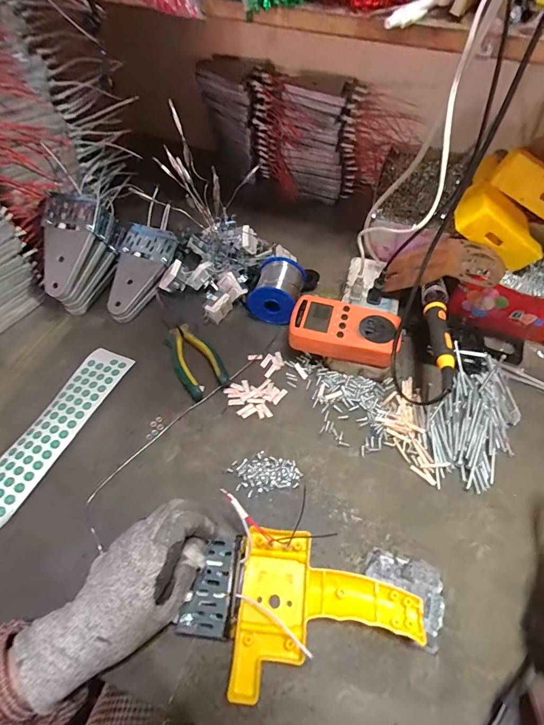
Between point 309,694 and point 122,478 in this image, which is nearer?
point 309,694

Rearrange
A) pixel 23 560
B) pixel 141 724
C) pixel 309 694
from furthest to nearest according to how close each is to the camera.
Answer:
pixel 141 724 → pixel 23 560 → pixel 309 694

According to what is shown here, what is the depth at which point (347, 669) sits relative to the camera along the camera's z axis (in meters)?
0.324

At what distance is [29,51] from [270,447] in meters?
0.511

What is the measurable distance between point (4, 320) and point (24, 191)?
0.175 meters

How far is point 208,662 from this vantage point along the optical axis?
1.066 ft

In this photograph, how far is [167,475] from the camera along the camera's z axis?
0.414 metres

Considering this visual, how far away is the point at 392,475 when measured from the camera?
41.5cm

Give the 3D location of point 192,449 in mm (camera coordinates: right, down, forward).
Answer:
(-90, 99, 432)

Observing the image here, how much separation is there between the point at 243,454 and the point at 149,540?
0.139m

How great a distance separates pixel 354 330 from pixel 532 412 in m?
0.237

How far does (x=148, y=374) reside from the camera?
1.567ft

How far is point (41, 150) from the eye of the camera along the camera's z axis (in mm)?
479

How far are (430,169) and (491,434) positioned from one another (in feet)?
1.441

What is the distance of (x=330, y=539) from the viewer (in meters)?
0.384

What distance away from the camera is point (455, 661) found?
0.330 meters

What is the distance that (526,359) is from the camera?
49.6 cm

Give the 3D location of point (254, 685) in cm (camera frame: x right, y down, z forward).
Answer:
(-1.4, 26.7, 31.3)

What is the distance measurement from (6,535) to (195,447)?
200 millimetres

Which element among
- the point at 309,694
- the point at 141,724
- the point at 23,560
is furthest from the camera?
the point at 141,724

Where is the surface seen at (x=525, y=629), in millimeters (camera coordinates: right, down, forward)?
(226, 238, 338)

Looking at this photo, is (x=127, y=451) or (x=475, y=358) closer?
(x=127, y=451)
